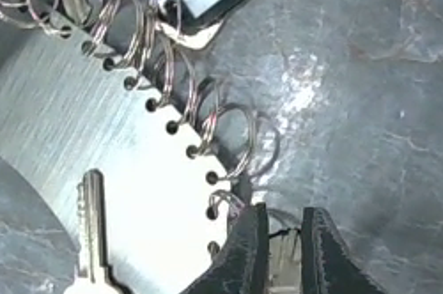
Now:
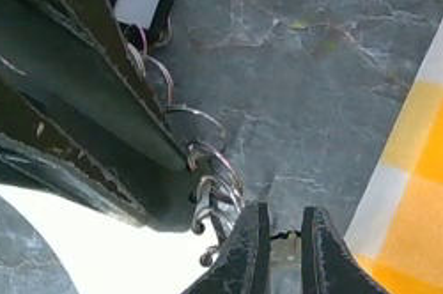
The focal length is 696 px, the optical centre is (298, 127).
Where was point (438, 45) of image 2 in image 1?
out of view
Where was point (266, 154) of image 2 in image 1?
[431, 193]
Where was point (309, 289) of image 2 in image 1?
on the gripper
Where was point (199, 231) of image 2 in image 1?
hidden
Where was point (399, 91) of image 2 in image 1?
out of view
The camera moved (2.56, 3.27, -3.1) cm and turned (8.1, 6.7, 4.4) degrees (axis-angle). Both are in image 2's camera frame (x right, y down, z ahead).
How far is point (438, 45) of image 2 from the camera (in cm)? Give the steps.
In image 1: out of view, so can't triangulate
Depth by eye ≈ 20.1 cm
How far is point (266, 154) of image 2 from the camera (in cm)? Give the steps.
In image 1: (431, 193)
Lens distortion: small
Corrected for the turn = (431, 193) rotated by (-8.1, -6.7, -4.4) degrees = (359, 285)
Shift in y = 285 − 154 = 131 px
Pixels from centre = 285 − 127 = 158 px
Depth = (focal length × move down − pixels from centre × move ahead) ÷ shift = (696 × 3.27 − 158 × (-3.1)) ÷ 131 = (2275.92 − (-489.8)) ÷ 131 = 2765.72 ÷ 131 = 21.1 cm
